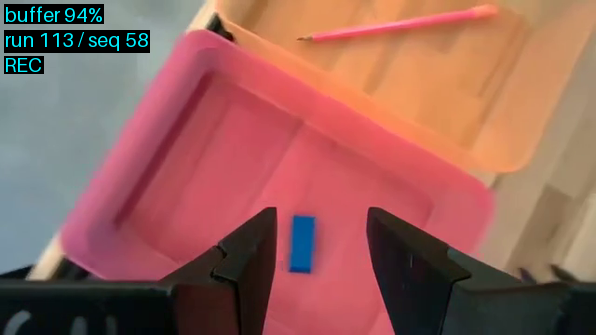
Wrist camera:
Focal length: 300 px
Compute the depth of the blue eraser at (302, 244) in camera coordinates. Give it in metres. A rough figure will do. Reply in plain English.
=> The distance from the camera to the blue eraser at (302, 244) is 0.26 m.
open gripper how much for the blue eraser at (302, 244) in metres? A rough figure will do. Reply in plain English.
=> For the blue eraser at (302, 244), the width is 0.02 m.
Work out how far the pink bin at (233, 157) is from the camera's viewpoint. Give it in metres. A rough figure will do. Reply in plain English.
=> The estimated depth of the pink bin at (233, 157) from the camera is 0.28 m.
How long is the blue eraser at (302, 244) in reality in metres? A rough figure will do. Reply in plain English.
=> Taking its longest dimension, the blue eraser at (302, 244) measures about 0.05 m.
